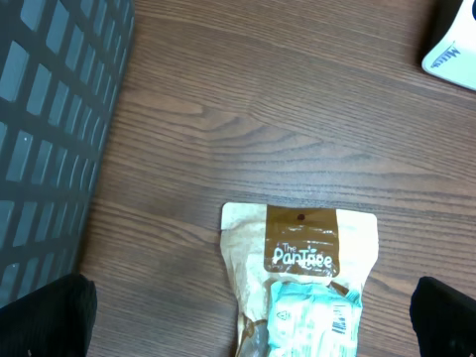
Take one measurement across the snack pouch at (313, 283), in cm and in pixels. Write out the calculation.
Physical size ≈ 12.5 cm
Endpoints: (229, 279), (363, 286)
Size in the image = sqrt((363 - 229)^2 + (286 - 279)^2) = 134 px
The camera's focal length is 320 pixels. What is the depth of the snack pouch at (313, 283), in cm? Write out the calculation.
Depth = focal length * physical size / size in the image = 320 * 12.5 / 134 = 29.9 cm
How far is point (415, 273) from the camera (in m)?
0.336
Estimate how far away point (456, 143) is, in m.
0.354
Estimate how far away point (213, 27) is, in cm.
35.4
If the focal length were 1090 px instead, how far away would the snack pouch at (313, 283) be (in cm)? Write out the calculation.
Depth = focal length * physical size / size in the image = 1090 * 12.5 / 134 = 101.7 cm
